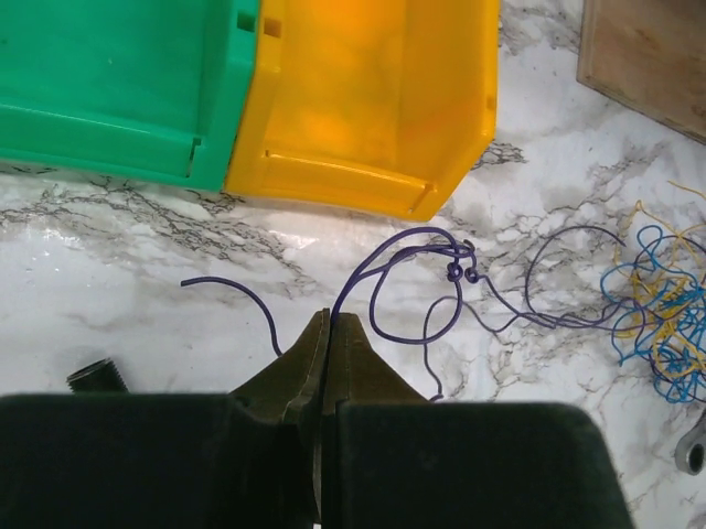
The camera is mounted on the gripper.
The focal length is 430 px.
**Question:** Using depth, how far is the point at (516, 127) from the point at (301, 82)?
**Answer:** 174 millimeters.

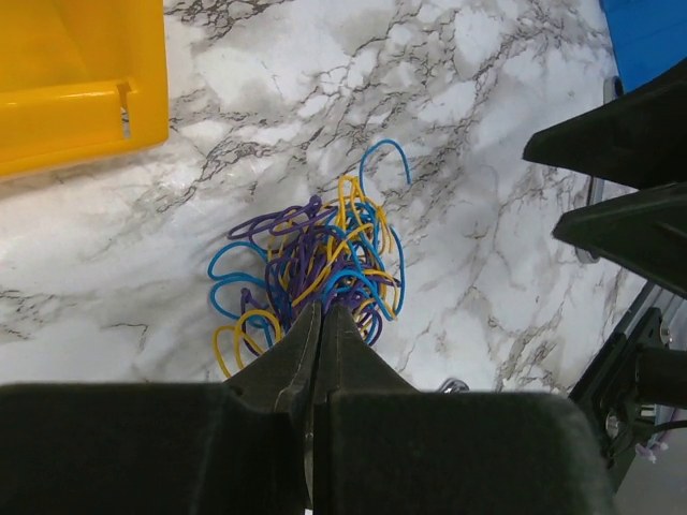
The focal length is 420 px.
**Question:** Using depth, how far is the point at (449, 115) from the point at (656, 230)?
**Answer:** 173 millimeters.

